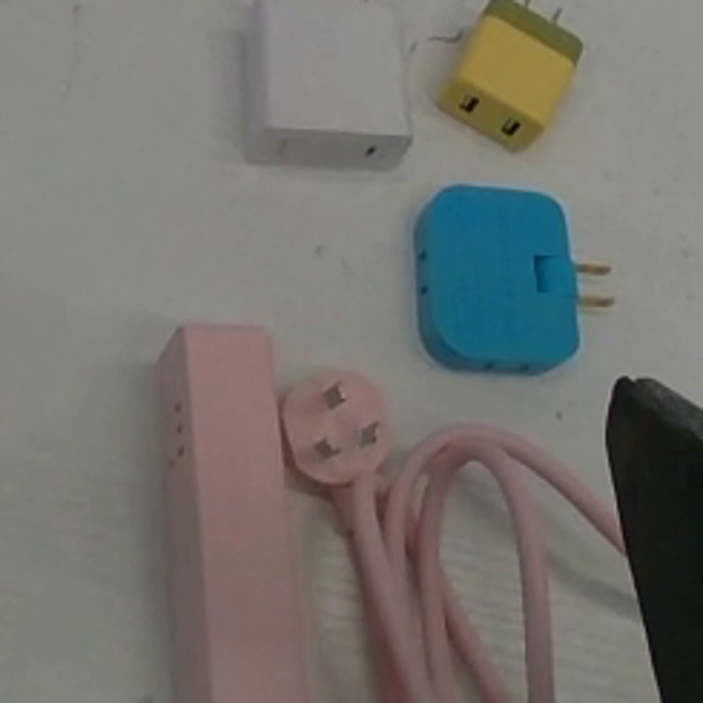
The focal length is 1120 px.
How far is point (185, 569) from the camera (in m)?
0.307
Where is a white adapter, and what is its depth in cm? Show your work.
Location: (325, 58)
Edges: (245, 73), (403, 73)
Span in the image = 403 - 245 = 158 px
True span ≈ 5.6 cm
Depth = focal length · true span / span in the image = 1120 · 5.6 / 158 = 39.7 cm
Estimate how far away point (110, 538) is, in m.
0.334
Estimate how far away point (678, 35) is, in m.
0.479
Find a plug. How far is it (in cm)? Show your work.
Location: (497, 274)
Edges: (515, 190), (515, 371)
Span in the image = 371 - 190 = 181 px
True span ≈ 6.6 cm
Depth = focal length · true span / span in the image = 1120 · 6.6 / 181 = 40.8 cm
